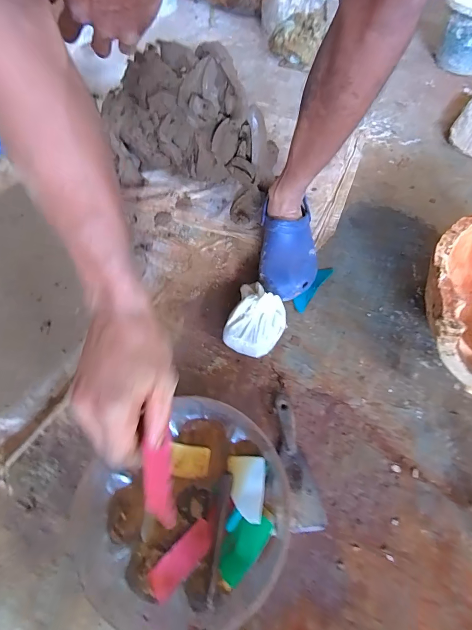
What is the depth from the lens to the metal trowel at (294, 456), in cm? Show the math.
Edge pixels: (282, 390), (306, 533)
Physical size parallel to the image plane ≈ 21.5 cm
Size in pixels = √((306 - 282)² + (533 - 390)²) = 145 px
Focal length ≈ 330 px
Distance = focal length × physical size / size in pixels = 330 × 21.5 / 145 = 48.9 cm
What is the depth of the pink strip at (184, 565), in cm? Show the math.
Edge pixels: (213, 526), (150, 592)
Physical size parallel to the image plane ≈ 11.7 cm
Size in pixels = √((213 - 150)² + (592 - 526)²) = 91 px
Distance = focal length × physical size / size in pixels = 330 × 11.7 / 91 = 42.4 cm
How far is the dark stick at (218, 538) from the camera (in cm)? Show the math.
Edge pixels: (223, 474), (214, 603)
Physical size parallel to the image plane ≈ 17.0 cm
Size in pixels = √((223 - 214)² + (603 - 474)²) = 129 px
Distance = focal length × physical size / size in pixels = 330 × 17.0 / 129 = 43.5 cm
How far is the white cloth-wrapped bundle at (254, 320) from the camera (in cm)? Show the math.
Edge pixels: (261, 284), (233, 350)
Physical size parallel to the image plane ≈ 12.8 cm
Size in pixels = √((261 - 233)² + (350 - 284)²) = 72 px
Distance = focal length × physical size / size in pixels = 330 × 12.8 / 72 = 58.7 cm
